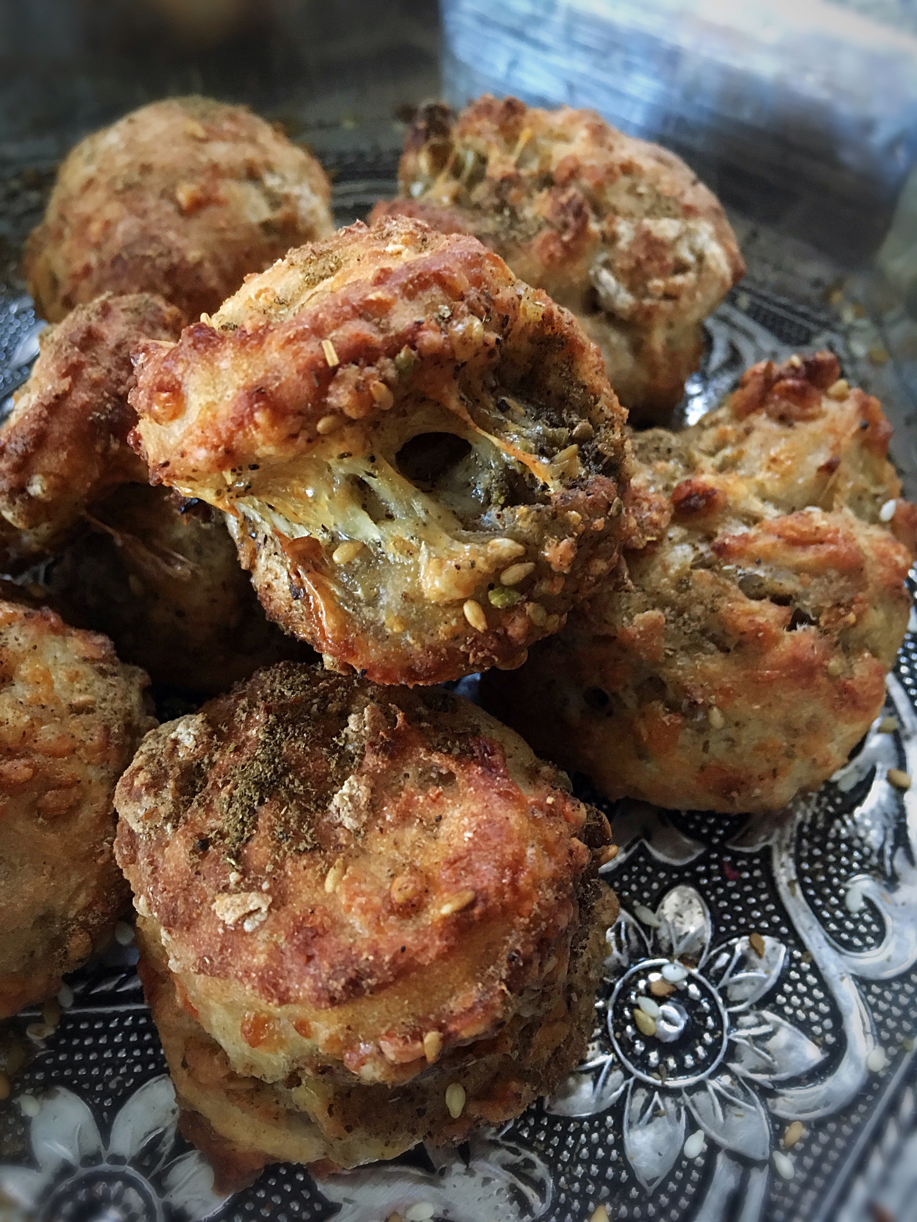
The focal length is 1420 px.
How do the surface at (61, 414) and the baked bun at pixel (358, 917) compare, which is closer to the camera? the baked bun at pixel (358, 917)
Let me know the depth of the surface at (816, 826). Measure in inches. 6.7 inches
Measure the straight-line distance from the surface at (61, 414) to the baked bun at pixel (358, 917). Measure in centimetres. 6.3 centimetres
